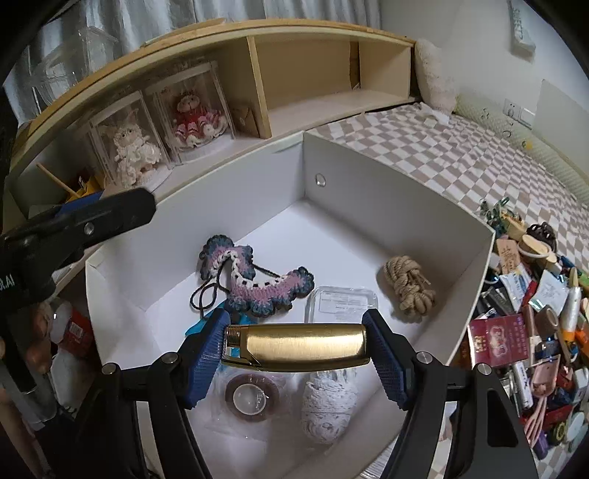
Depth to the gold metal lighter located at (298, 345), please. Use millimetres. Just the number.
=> 98
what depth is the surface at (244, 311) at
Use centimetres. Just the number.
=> 23.0
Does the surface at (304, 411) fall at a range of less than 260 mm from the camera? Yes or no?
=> Yes.
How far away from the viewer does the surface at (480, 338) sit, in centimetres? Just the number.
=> 16.0
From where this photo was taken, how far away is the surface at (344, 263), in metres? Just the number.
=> 0.279
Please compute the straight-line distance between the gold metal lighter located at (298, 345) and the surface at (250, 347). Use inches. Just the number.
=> 0.9
